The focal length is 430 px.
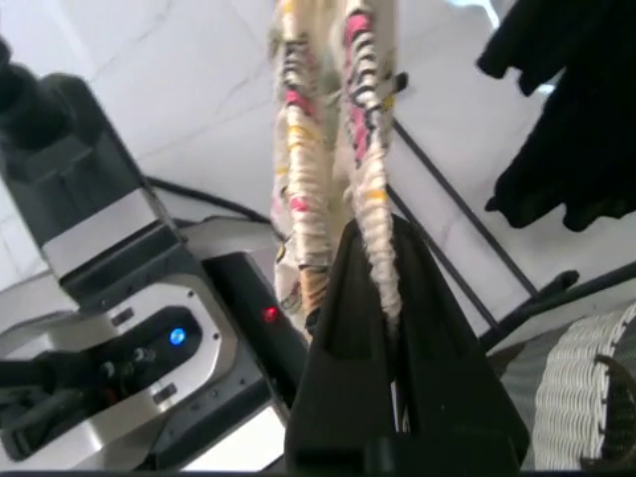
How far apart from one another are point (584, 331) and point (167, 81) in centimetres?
111.5

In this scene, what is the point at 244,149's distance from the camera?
44.14 inches

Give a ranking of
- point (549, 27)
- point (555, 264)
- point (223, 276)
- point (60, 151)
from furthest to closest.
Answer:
1. point (555, 264)
2. point (223, 276)
3. point (60, 151)
4. point (549, 27)

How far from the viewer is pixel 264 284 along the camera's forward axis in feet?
2.500

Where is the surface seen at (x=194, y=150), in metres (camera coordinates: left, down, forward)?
(0.311, -0.223, 1.100)

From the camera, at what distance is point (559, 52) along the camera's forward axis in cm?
45.9

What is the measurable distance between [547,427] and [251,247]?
0.558 meters

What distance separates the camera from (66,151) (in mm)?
546

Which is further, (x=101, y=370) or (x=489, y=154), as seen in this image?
(x=489, y=154)

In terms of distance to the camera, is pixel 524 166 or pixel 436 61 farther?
pixel 436 61

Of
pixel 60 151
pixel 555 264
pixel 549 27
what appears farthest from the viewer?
pixel 555 264

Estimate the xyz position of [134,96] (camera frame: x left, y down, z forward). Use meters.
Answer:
(0.475, -0.371, 1.133)

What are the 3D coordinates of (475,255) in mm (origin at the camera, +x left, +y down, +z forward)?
(-399, 42, 1064)

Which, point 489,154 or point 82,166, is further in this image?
point 489,154

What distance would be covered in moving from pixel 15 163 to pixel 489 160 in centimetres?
105.0

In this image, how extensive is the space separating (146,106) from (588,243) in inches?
47.80

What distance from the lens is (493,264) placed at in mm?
1058

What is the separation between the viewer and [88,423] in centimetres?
43.3

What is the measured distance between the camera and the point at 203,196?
106.1 centimetres

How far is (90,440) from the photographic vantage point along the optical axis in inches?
16.81

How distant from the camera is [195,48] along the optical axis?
1.200 m

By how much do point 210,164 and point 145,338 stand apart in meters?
0.656

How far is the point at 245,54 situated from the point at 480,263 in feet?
2.808
